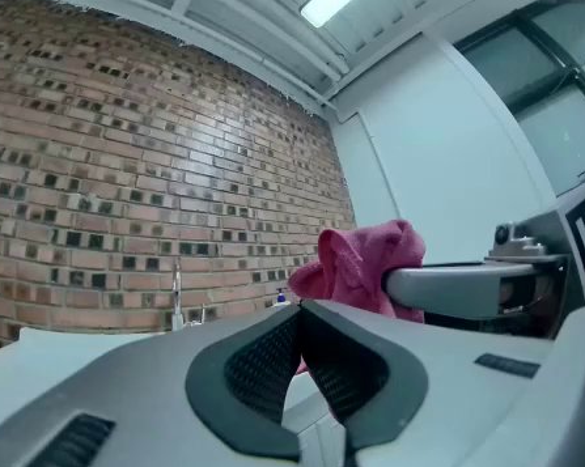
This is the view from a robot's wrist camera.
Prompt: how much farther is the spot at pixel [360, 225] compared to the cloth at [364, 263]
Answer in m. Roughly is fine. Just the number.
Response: 1.5

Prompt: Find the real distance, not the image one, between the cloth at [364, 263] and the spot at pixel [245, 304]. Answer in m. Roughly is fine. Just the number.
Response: 0.8

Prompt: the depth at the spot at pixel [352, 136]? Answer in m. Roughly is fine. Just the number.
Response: 1.7

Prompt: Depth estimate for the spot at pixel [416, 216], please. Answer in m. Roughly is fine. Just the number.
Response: 1.3

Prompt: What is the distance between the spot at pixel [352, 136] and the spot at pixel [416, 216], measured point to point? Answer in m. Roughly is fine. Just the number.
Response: 1.0

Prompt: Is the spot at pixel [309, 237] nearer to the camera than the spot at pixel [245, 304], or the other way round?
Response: spot at pixel [245, 304]

